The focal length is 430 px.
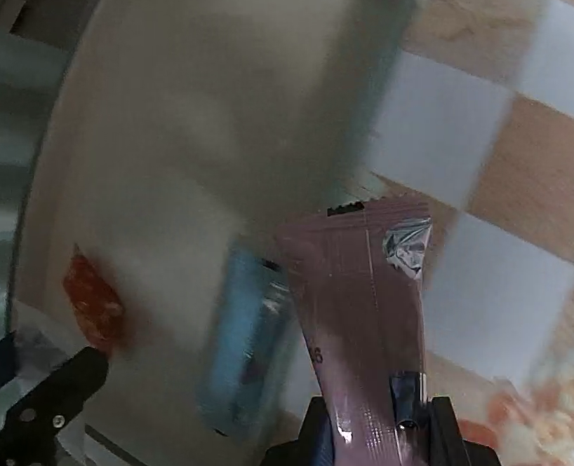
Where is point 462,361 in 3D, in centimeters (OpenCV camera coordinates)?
(8.4, 6.1, 18.9)

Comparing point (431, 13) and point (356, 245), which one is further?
point (431, 13)

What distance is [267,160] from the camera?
22.7cm

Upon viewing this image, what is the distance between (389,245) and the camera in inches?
3.67

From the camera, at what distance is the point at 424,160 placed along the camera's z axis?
0.660 feet

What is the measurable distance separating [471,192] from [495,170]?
1.7cm

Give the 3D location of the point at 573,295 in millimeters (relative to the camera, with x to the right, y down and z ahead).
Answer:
(133, 26, 170)

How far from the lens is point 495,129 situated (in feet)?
0.624

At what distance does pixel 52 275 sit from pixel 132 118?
0.424ft

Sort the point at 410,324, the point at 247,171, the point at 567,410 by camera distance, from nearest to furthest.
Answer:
the point at 410,324 → the point at 567,410 → the point at 247,171

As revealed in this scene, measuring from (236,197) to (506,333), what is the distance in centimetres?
15.5

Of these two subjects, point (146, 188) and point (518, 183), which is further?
point (146, 188)

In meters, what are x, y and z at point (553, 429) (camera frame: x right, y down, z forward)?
(0.129, 0.096, 0.167)

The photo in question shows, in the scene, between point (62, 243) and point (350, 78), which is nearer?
point (350, 78)

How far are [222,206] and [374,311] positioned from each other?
154 millimetres

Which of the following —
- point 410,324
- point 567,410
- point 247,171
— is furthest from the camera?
point 247,171

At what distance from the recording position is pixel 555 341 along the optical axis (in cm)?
17.2

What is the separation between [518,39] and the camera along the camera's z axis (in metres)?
0.187

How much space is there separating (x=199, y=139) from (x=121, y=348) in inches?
5.49

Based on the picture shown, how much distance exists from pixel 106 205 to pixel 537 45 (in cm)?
27.3

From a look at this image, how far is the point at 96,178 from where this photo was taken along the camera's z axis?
0.280 m

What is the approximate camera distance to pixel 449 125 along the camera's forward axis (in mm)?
199

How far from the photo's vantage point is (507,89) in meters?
0.189
